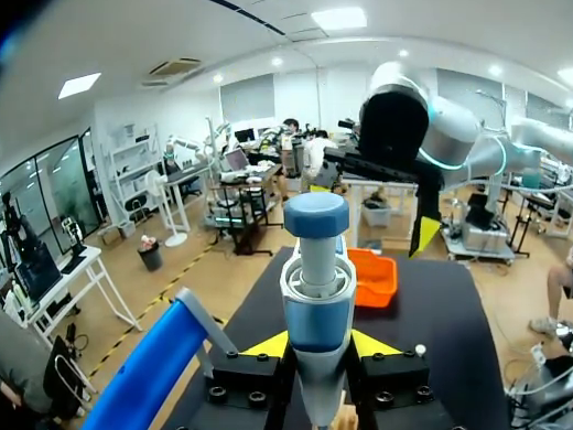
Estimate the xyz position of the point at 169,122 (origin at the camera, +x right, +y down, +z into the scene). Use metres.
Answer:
(-2.652, -2.102, 4.483)

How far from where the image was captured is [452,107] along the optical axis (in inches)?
10.84

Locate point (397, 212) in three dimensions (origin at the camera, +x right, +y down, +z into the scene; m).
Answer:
(1.375, -0.060, 2.702)

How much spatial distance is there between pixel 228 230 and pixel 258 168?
934 mm

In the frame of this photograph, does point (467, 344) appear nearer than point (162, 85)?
Yes

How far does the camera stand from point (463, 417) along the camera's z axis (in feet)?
0.689

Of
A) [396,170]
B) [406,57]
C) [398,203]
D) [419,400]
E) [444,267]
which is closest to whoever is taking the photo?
[419,400]

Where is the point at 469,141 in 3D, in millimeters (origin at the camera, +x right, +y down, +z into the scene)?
(289, -133, 282)

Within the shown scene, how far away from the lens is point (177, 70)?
324.8 centimetres

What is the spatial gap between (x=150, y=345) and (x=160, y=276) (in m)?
2.333

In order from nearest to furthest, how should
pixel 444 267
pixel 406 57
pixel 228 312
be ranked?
pixel 444 267
pixel 228 312
pixel 406 57

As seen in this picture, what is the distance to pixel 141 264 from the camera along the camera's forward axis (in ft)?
8.075

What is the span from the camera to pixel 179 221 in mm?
3529

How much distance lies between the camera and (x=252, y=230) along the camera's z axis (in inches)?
110.43

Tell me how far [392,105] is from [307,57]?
15.497 feet

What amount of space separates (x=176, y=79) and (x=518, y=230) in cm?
632.8

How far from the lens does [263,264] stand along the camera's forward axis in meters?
2.150

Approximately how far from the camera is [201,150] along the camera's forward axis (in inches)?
102.99

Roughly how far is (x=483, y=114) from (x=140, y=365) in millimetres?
6085

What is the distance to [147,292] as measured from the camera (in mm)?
1930

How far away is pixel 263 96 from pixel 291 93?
0.720 metres

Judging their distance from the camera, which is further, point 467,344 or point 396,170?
point 467,344

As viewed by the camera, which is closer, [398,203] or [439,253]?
[439,253]
